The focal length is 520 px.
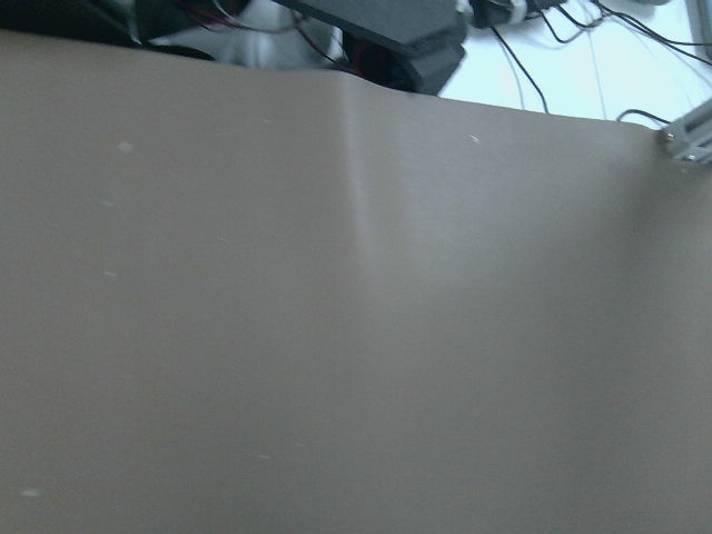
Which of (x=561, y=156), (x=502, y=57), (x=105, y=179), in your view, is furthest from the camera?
(x=502, y=57)

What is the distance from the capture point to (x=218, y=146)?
36.0 centimetres

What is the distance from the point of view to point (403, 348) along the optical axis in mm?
361

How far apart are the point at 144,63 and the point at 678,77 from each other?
669 mm

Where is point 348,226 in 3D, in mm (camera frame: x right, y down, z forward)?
(-6, -31, 373)

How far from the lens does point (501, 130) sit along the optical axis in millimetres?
443

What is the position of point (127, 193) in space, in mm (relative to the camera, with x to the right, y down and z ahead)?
(-148, -50, 334)

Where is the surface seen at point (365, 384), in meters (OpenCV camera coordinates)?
(0.006, 0.077, 0.347)

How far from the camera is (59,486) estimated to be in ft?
0.930

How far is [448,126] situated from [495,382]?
20.7cm

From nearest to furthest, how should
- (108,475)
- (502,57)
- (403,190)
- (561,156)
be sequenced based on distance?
(108,475), (403,190), (561,156), (502,57)

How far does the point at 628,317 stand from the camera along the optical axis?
422mm

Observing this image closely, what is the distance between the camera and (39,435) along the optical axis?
286mm

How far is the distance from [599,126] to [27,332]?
1.591 feet

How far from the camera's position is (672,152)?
19.70 inches

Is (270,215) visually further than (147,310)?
Yes

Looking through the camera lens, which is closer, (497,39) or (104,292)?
(104,292)

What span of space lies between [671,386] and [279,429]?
0.318 m

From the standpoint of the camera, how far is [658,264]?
1.469ft

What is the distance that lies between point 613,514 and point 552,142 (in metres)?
0.302

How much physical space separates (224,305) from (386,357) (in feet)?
0.376

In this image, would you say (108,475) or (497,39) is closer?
(108,475)

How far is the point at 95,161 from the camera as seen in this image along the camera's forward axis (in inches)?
13.11
